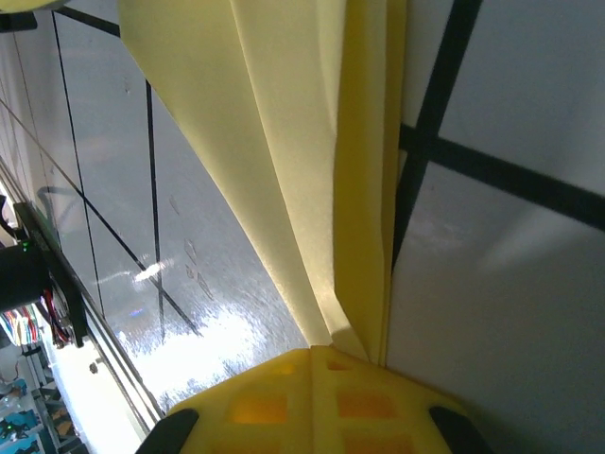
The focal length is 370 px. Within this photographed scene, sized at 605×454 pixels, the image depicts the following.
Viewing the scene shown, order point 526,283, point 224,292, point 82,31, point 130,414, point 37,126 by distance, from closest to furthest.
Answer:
point 526,283 < point 224,292 < point 82,31 < point 37,126 < point 130,414

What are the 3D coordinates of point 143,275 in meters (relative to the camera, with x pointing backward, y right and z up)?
(-0.181, -0.077, -0.022)

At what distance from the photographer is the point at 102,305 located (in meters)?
0.270

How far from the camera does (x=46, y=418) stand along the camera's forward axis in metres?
3.031

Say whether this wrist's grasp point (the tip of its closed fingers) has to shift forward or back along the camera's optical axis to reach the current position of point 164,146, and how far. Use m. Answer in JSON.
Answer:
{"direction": "forward", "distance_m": 0.034}

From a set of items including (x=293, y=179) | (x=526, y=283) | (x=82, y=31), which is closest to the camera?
(x=526, y=283)

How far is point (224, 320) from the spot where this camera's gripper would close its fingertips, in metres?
0.046

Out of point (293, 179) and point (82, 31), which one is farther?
point (82, 31)

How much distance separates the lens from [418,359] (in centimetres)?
7.2

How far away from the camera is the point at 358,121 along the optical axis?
64 mm

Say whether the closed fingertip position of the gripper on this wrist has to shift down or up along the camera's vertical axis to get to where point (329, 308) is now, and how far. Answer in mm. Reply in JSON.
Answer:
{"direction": "up", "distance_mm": 17}

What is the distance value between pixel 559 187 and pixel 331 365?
0.177 ft

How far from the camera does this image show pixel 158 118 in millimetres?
124

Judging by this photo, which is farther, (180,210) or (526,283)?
(180,210)

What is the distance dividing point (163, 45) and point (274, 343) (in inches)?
3.57

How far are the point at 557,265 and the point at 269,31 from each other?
63 millimetres

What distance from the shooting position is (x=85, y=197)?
22.3cm

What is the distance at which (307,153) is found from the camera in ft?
0.241

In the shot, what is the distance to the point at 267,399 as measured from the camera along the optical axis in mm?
71

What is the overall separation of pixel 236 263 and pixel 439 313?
6.4 centimetres

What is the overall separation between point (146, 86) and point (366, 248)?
0.098m

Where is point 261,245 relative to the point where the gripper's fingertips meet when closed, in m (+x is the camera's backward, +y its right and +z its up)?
(-0.004, -0.013, 0.031)

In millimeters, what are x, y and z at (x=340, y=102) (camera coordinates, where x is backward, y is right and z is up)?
(-65, 7, 22)

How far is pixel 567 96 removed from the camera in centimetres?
4.4

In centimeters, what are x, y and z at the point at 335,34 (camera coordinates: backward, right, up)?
(-6.1, 0.5, 3.2)

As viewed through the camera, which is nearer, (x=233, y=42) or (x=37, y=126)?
(x=233, y=42)

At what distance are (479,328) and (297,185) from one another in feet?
0.141
